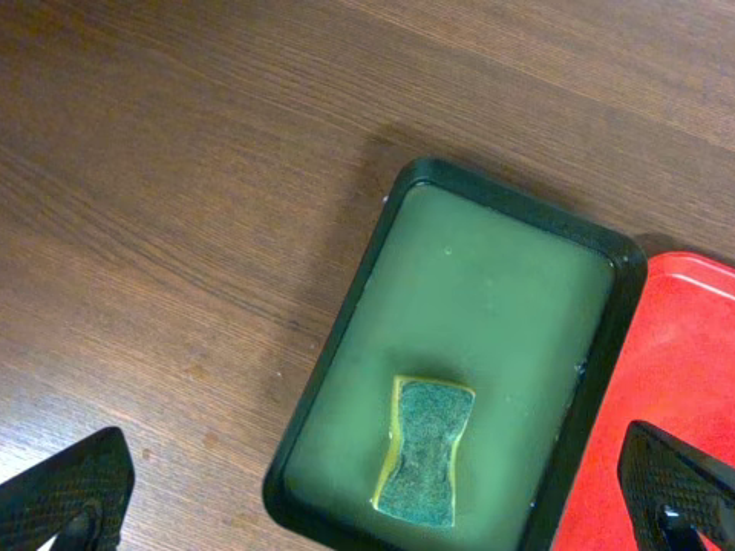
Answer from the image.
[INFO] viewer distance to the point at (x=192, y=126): 40.9 centimetres.
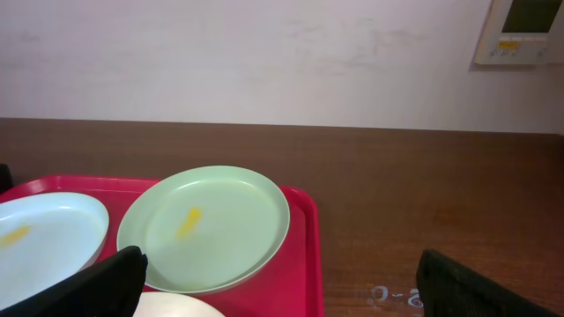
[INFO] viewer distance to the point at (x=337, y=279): 28.6 centimetres.
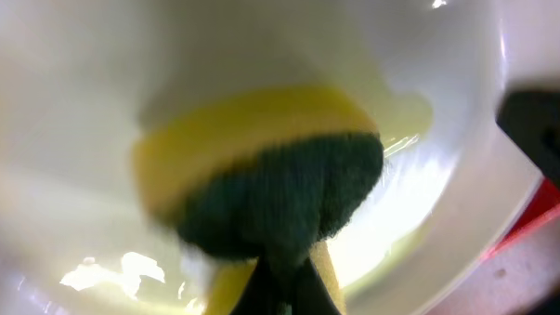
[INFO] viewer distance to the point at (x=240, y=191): 8.1 centimetres.
